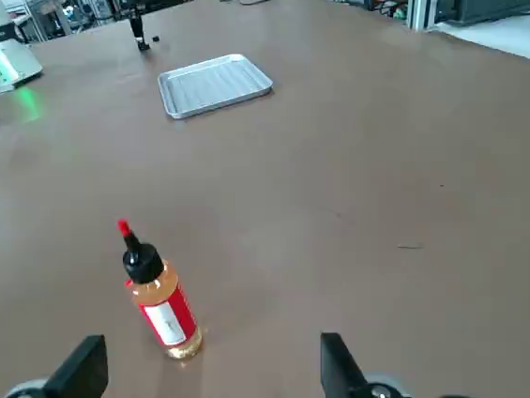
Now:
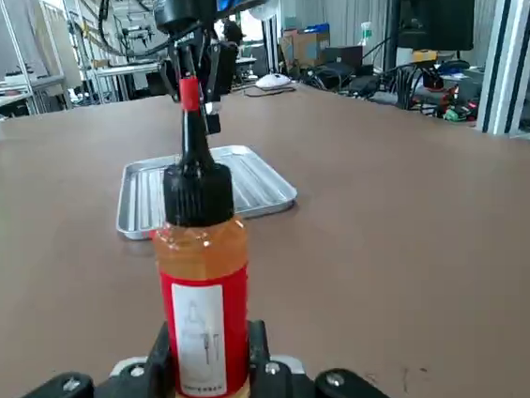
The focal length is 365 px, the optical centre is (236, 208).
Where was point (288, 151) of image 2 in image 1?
[271, 55]
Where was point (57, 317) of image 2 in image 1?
[150, 153]
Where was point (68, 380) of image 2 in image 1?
on the gripper
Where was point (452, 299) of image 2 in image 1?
[339, 125]
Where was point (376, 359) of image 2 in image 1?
[297, 148]
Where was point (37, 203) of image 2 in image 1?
[105, 106]
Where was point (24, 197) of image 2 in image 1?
[94, 104]
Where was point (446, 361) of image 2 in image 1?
[325, 145]
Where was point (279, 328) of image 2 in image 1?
[257, 143]
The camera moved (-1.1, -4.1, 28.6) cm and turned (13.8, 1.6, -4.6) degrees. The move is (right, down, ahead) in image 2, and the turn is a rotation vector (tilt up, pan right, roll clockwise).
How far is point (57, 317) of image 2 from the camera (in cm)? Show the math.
In image 1: (150, 153)
Lens distortion: small
Corrected for the turn = (150, 153) rotated by (-13.8, -1.6, 4.6) degrees = (141, 234)
Shift in x = 141 − 57 = 84 px
Pixels from centre = 141 − 236 = -95 px
Depth = (focal length × move right − pixels from centre × move ahead) / shift = (365 × (-1.1) − (-95) × 28.6) / 84 = (-401.5 − (-2717)) / 84 = 2315.5 / 84 = 27.6 cm
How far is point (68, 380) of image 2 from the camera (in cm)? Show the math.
In image 1: it moves with the camera, so can't triangulate
Depth by eye ≈ 10.6 cm
